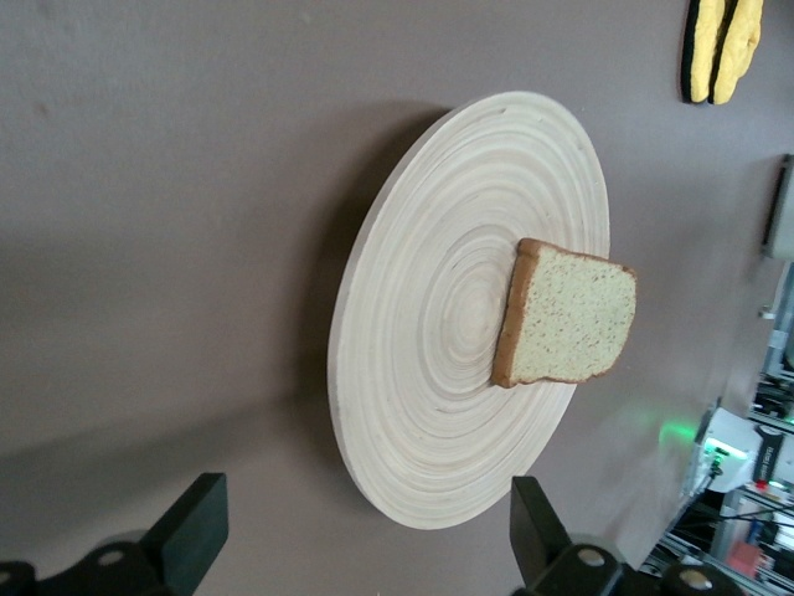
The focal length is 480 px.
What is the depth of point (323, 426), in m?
0.289
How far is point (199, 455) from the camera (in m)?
0.234
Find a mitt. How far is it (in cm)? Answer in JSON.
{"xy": [717, 47], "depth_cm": 56.2}
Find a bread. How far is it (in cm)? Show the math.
Location: (565, 312)
Endpoints: (554, 382), (582, 253)
Span in the image = √((582 − 554)² + (382 − 253)²) = 132 px
True span ≈ 10.9 cm
Depth = focal length × true span / span in the image = 480 × 10.9 / 132 = 39.6 cm
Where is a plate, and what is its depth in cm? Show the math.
Location: (410, 410)
Endpoints: (410, 527), (518, 92)
Span in the image = √((518 − 410)² + (527 − 92)²) = 448 px
True span ≈ 27.8 cm
Depth = focal length × true span / span in the image = 480 × 27.8 / 448 = 29.8 cm
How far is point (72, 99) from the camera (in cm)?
16.9
